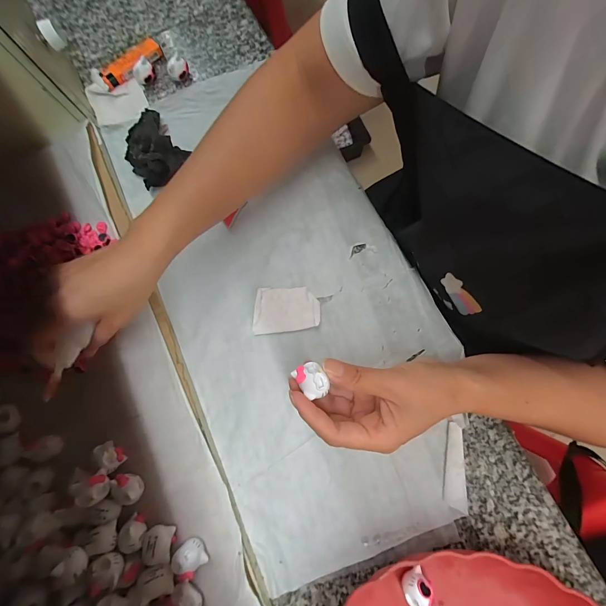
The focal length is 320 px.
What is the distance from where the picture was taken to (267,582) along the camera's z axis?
267mm

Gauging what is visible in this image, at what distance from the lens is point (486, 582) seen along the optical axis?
257 millimetres

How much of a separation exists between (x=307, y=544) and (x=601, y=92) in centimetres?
35.7

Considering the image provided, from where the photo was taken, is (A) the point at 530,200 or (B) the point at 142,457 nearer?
(A) the point at 530,200

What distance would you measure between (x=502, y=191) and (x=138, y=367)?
32.6 centimetres

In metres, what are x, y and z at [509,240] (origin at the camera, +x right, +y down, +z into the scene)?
(0.141, -0.042, 0.221)

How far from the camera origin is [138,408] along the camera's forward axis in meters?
0.296

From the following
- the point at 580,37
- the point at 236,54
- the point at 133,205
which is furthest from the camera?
the point at 236,54

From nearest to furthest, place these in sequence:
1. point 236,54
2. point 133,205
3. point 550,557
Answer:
point 550,557 < point 133,205 < point 236,54

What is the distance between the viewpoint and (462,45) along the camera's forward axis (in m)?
0.206

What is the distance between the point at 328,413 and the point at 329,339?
0.254ft

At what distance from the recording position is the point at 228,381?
307 mm

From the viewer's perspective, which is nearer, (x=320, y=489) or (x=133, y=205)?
(x=320, y=489)

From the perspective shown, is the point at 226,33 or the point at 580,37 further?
the point at 226,33

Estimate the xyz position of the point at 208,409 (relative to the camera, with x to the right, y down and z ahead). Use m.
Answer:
(-0.089, 0.100, 0.303)

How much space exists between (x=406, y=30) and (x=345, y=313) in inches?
8.42

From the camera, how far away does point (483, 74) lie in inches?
8.01

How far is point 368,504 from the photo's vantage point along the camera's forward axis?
0.900ft

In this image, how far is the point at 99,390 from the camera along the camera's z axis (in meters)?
0.301

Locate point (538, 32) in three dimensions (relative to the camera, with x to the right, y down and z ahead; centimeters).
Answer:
(12.5, -14.3, 17.1)

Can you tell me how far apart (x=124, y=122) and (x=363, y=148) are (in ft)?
1.003

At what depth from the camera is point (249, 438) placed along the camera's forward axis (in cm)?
29.6

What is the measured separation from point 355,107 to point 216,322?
0.231m
